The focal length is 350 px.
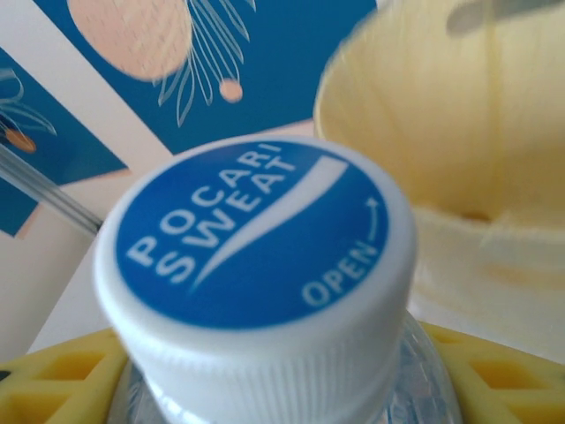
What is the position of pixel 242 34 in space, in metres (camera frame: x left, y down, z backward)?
(0.050, -0.229, -0.445)

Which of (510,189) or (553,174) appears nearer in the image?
(553,174)

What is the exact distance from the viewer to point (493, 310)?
0.166 metres

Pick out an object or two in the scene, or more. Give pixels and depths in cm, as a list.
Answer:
- pale yellow bin (459, 115): 34.4 cm
- blue-and-white Pocari Sweat cap (256, 256): 5.7 cm

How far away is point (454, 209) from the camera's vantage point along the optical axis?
16.83 inches

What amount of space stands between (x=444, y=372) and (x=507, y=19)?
331 mm

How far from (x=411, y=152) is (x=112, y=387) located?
0.349 m

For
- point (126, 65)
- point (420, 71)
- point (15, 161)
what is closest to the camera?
point (420, 71)

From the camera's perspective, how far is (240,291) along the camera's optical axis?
0.053 m

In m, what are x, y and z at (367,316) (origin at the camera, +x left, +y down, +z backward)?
(-0.013, 0.016, -0.051)

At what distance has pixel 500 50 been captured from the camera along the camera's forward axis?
30.5 cm

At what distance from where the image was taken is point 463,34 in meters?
0.296

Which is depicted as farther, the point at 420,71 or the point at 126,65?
the point at 126,65

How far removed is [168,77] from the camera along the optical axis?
51.9 centimetres

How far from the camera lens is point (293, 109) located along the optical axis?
1.721ft

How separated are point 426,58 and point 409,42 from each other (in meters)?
0.025

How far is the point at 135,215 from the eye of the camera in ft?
0.215

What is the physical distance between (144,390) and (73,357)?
16 millimetres
